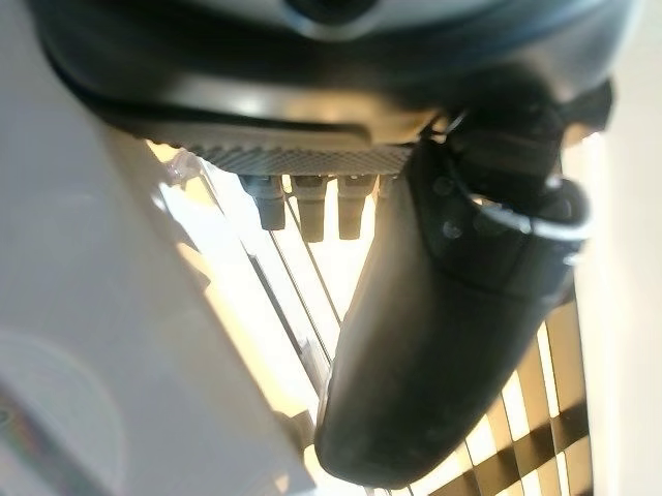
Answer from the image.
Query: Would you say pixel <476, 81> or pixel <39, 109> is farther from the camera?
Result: Pixel <39, 109>
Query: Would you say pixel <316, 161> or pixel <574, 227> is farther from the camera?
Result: Pixel <316, 161>
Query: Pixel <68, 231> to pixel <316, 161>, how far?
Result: 5.6cm
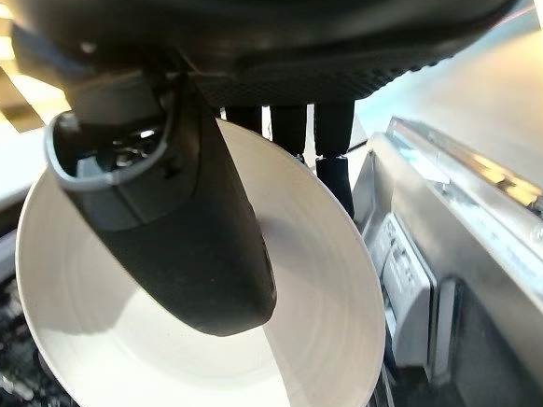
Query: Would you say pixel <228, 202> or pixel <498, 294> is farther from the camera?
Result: Pixel <498, 294>
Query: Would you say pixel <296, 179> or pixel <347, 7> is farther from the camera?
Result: Pixel <296, 179>
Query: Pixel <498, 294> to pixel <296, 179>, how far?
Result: 16.8cm
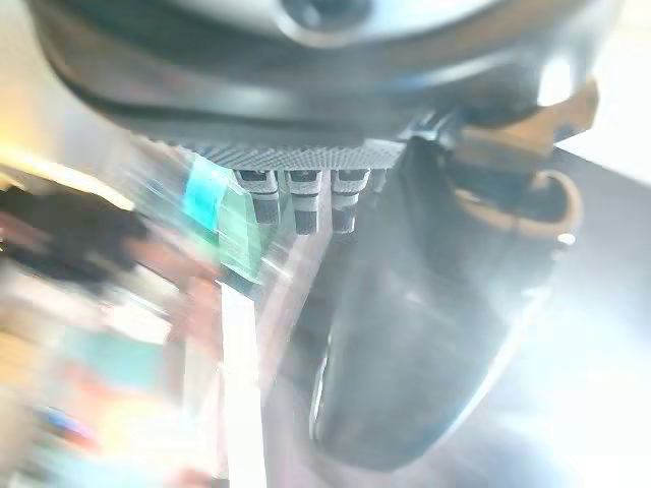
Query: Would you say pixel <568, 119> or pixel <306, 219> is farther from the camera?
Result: Pixel <306, 219>
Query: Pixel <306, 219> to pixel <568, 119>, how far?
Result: 12.2cm
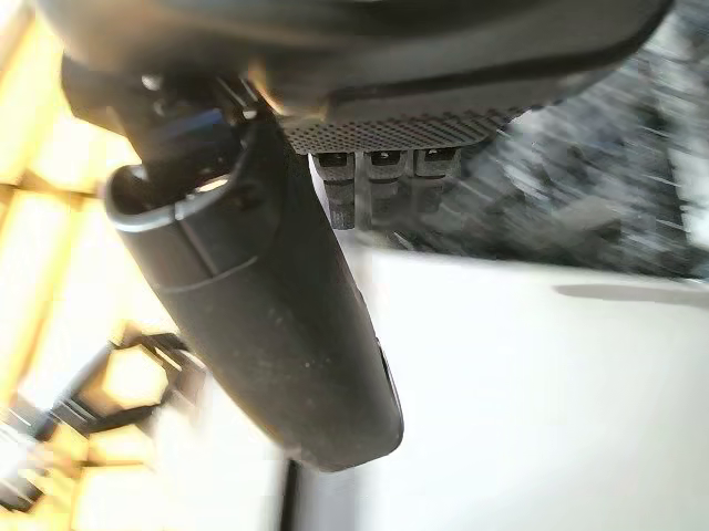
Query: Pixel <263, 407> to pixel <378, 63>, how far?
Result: 6.8cm
